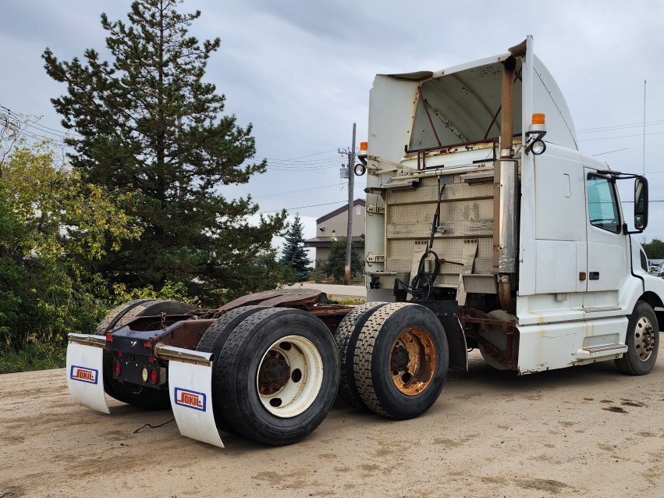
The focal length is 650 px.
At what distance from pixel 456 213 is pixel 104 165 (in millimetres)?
10699

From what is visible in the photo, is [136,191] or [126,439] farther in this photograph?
[136,191]

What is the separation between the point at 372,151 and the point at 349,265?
34.3m

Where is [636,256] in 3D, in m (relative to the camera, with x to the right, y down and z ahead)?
(4.10, 0.10, 8.51)

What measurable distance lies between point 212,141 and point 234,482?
44.1ft

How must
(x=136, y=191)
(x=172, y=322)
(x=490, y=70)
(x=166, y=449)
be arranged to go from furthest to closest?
1. (x=136, y=191)
2. (x=490, y=70)
3. (x=172, y=322)
4. (x=166, y=449)

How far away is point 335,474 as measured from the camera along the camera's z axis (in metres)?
4.35

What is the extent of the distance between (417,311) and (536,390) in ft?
7.74

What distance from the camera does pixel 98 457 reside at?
476 cm

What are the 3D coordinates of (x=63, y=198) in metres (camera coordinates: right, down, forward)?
(-4.94, -0.93, 12.59)

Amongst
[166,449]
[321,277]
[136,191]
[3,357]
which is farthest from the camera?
[321,277]

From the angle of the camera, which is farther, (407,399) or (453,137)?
(453,137)

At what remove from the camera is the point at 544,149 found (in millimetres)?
6656

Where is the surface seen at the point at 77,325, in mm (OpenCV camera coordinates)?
(-4272, 1285, 11459)

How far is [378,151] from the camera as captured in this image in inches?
323

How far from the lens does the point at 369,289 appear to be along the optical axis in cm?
833

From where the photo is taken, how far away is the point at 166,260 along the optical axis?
15359 mm

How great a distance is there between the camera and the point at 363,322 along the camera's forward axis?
576cm

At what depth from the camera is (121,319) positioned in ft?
19.7

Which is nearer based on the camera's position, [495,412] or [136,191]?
[495,412]

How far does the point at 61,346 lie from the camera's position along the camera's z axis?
11.0 meters

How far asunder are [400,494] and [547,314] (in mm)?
3736

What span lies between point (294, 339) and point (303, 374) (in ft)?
1.24
